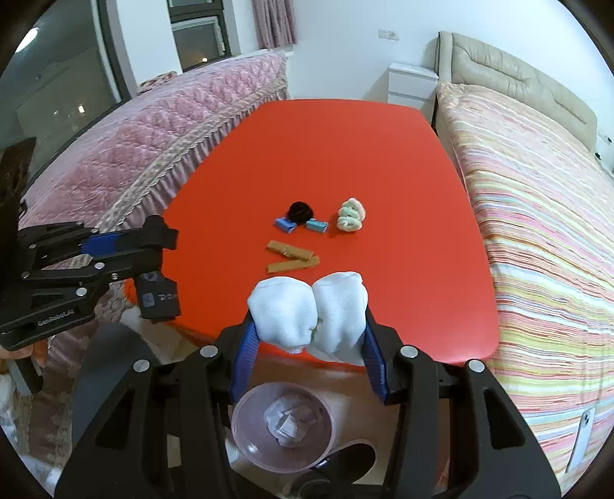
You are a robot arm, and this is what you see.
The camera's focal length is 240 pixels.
Operator: Estimate depth: pixel (382,235).
Robot: I'd say 300 millimetres.
Operator: Compute the depth of pixel (209,160) in camera coordinates.
Robot: Approximately 468 millimetres.
Operator: Between pixel (273,388) and pixel (130,118), what's closest to the camera?
Robot: Closer: pixel (130,118)
Operator: Depth ordering question: pixel (370,184) in front of pixel (291,248) relative to the camera?
Robot: No
